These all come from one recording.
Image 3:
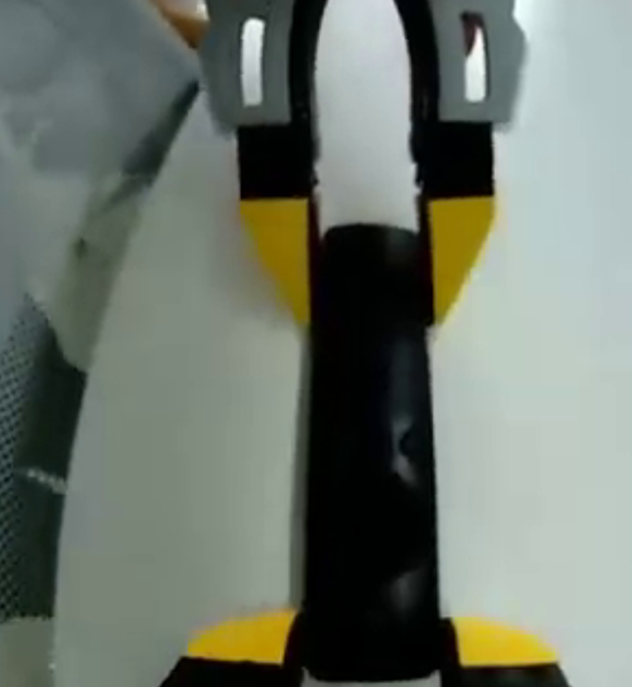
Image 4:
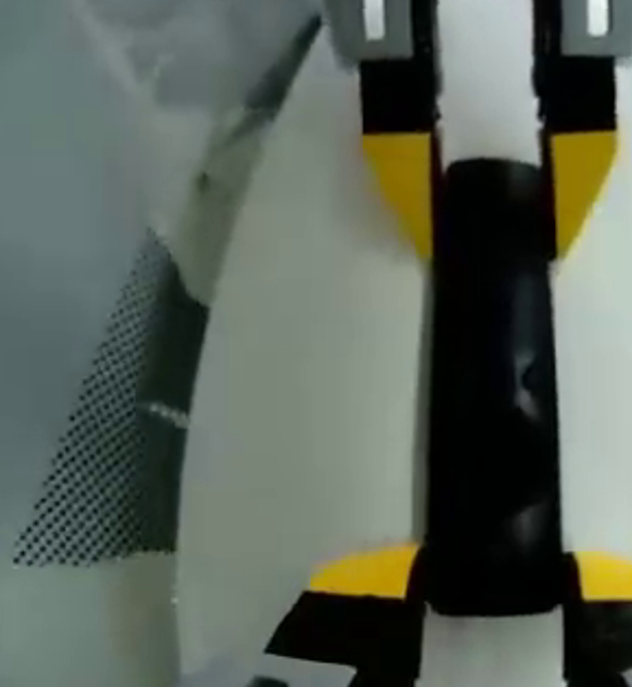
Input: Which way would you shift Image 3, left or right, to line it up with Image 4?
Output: Right.
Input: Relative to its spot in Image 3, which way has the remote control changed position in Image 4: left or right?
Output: Right.
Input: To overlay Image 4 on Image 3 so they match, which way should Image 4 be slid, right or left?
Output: Left.
